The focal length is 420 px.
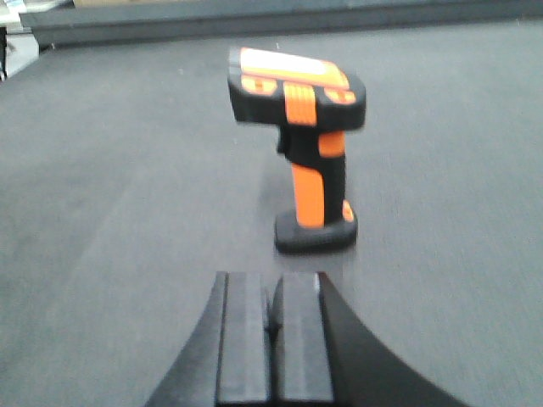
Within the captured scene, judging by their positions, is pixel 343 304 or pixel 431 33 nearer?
pixel 343 304

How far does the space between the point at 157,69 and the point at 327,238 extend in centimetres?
57.0

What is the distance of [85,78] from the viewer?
80.6cm

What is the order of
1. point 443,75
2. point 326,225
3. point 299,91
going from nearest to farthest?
point 299,91 → point 326,225 → point 443,75

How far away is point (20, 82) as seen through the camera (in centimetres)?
83.8

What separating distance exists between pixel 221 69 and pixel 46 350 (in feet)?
1.837

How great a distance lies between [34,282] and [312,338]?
0.393m

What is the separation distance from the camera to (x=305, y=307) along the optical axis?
0.317ft

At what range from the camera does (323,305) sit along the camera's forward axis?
0.321ft

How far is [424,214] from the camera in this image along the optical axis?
16.24 inches

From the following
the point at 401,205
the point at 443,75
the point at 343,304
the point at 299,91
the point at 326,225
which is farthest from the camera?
the point at 443,75

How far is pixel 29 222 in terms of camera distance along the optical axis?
473 millimetres

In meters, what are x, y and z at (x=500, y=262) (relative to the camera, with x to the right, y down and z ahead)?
(0.194, 0.061, 0.358)

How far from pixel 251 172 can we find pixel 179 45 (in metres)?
0.512

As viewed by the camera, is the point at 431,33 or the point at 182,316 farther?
the point at 431,33

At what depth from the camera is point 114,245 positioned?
1.406ft

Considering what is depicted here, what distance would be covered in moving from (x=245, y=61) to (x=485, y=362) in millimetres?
266

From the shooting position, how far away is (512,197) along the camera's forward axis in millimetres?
417

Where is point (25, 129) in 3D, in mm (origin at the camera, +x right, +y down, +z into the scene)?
(-383, -96, 664)

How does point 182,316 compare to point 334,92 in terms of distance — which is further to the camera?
point 182,316

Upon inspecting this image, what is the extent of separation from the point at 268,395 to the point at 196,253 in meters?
0.343

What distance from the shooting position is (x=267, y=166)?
50.8 centimetres

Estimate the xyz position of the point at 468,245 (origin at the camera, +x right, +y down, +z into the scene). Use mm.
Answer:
(177, 49, 376)
